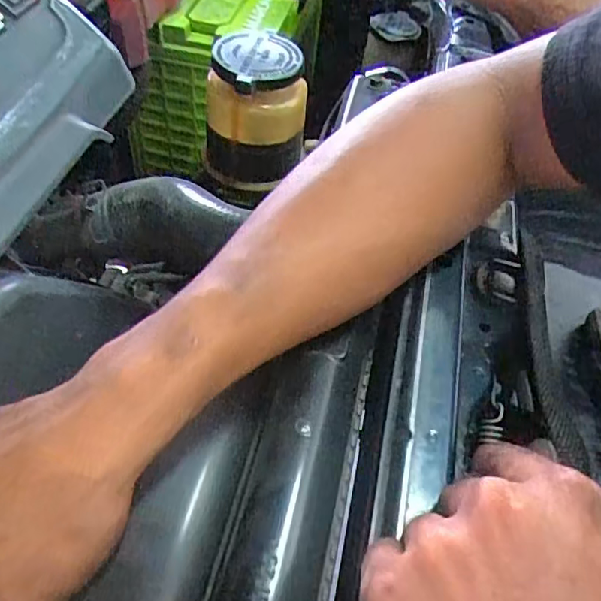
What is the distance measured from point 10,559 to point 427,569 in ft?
0.51

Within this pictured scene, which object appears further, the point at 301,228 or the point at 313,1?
the point at 313,1

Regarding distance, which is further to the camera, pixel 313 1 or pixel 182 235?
pixel 313 1

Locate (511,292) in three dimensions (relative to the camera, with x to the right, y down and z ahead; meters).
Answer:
(0.123, -0.005, 0.327)

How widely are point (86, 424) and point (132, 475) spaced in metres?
0.03

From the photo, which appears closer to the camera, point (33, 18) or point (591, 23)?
point (591, 23)

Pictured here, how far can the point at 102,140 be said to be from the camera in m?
0.36

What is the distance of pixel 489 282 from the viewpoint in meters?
0.33

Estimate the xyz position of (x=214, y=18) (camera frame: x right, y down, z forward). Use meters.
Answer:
(-0.081, -0.265, 0.530)

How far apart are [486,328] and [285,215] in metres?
0.13

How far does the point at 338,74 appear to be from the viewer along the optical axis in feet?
2.61

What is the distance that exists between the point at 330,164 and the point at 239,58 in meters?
0.16

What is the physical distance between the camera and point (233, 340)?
0.24 metres

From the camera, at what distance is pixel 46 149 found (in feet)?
1.12

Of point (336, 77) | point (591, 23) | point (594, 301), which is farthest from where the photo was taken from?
point (336, 77)

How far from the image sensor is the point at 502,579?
14.9 cm

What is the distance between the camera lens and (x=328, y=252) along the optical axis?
0.861ft

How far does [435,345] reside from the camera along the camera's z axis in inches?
11.05

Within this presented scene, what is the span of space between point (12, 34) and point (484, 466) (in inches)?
13.93

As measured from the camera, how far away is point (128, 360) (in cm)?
23.8

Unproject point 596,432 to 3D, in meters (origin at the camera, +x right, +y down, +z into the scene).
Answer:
(0.128, 0.057, 0.243)

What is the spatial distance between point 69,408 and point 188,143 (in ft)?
1.44

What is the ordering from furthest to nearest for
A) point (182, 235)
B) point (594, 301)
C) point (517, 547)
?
1. point (182, 235)
2. point (594, 301)
3. point (517, 547)
